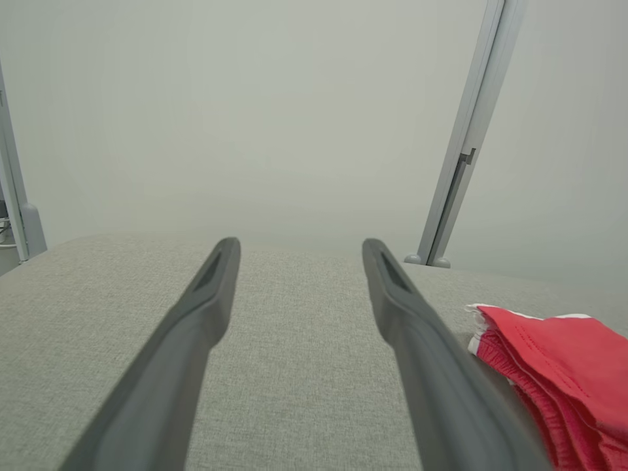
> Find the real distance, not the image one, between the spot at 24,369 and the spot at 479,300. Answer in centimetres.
45.4
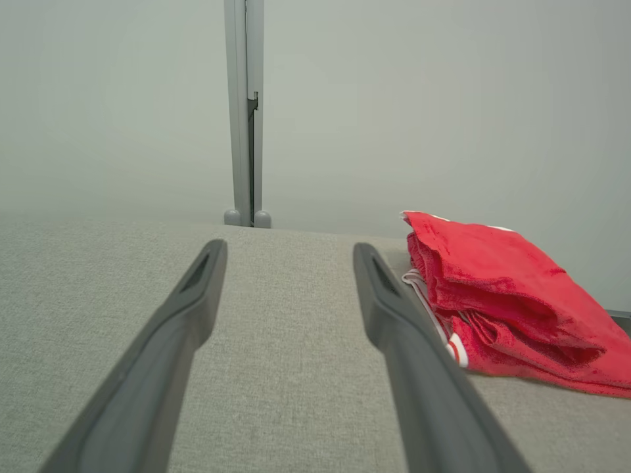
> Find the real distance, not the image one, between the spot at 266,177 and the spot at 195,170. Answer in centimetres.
15.8
